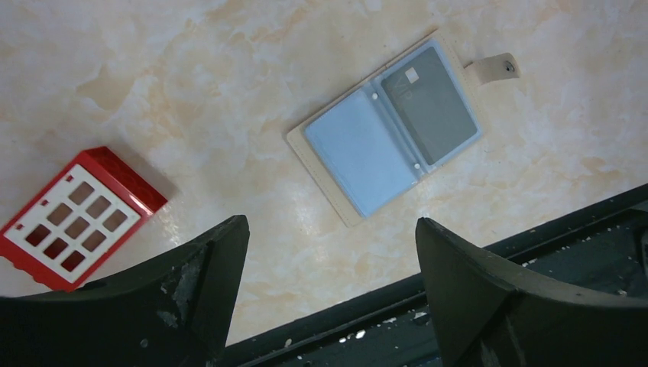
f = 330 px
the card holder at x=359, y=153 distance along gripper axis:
11.7 cm
